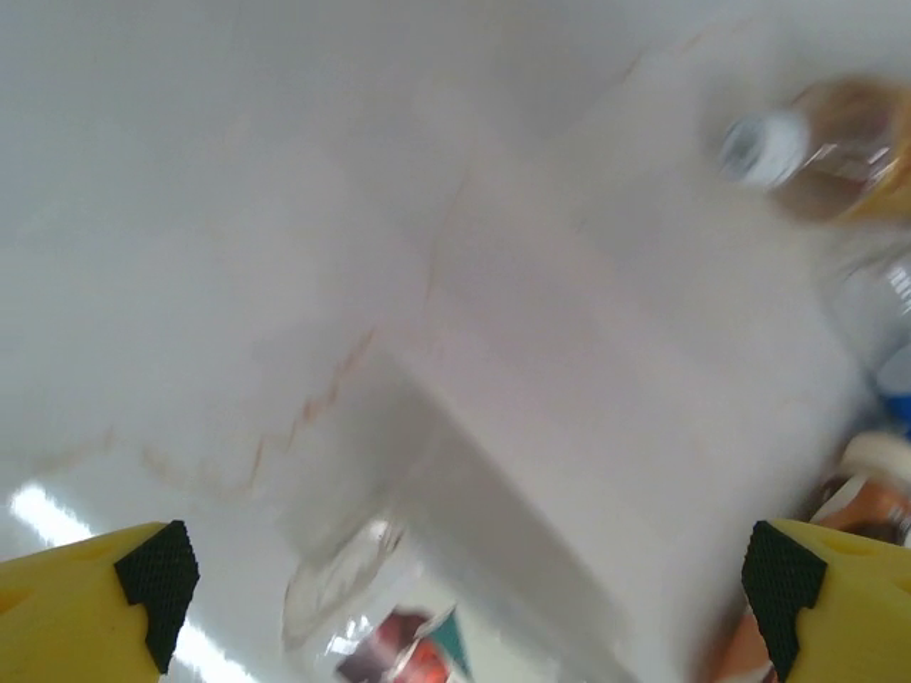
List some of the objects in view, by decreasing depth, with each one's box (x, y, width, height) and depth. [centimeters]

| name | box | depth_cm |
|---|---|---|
| clear plastic bottle | [821, 235, 90, 199] | 26.0 |
| orange bottle | [710, 433, 201, 250] | 25.9 |
| amber bottle with white cap | [720, 77, 191, 145] | 23.5 |
| clear plastic package | [283, 515, 311, 168] | 22.6 |

